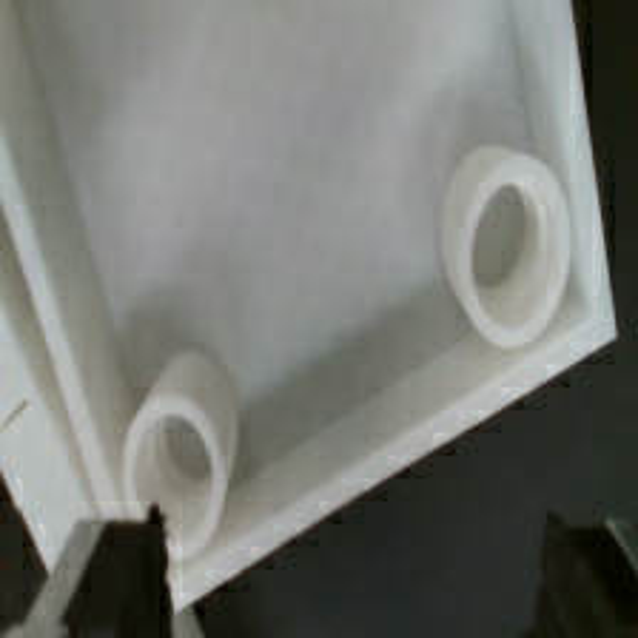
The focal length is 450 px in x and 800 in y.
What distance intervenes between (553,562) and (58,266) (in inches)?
5.66

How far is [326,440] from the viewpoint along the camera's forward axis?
16.8cm

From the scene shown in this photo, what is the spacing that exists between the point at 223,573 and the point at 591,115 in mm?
153

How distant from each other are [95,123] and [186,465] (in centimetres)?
7.5

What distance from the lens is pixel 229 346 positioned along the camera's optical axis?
166 millimetres

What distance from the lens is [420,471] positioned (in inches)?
6.86

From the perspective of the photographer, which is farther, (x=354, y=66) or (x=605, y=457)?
(x=605, y=457)

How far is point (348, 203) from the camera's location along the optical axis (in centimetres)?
15.9

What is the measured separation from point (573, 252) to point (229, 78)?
11.6 centimetres

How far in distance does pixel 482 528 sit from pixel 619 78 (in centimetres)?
10.4

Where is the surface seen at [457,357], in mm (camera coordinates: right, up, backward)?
(48, -9, -162)

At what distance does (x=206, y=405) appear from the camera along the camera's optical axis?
14.8 cm

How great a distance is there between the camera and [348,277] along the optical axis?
0.534 ft

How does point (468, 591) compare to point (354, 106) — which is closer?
point (354, 106)

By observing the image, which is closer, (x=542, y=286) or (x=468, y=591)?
(x=542, y=286)

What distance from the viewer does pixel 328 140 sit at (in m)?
0.16

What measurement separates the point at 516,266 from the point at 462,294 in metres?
0.03

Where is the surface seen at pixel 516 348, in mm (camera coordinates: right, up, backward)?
(62, -6, -145)

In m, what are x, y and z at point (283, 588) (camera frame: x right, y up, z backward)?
(-0.016, -0.062, -0.182)

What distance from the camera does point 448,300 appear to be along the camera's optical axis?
0.16 m

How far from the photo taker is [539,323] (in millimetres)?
137
